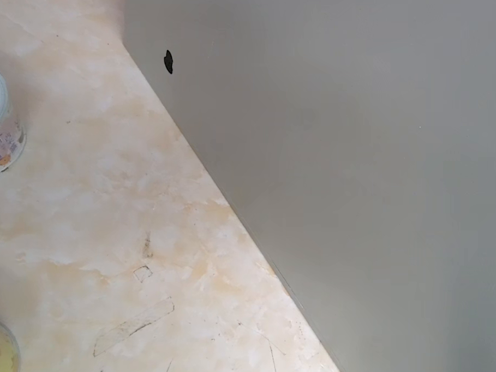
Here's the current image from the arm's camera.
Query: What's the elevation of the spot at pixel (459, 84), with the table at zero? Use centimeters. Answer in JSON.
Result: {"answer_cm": 26.8}
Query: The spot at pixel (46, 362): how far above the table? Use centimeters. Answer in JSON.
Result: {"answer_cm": 0.0}
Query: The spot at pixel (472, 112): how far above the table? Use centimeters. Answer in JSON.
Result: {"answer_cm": 26.5}
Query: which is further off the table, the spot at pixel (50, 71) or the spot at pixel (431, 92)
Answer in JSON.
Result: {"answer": "spot at pixel (431, 92)"}
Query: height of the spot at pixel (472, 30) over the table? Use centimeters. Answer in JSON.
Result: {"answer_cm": 28.3}
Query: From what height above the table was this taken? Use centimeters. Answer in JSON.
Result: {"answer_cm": 35.3}
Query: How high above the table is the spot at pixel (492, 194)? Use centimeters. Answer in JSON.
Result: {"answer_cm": 25.1}
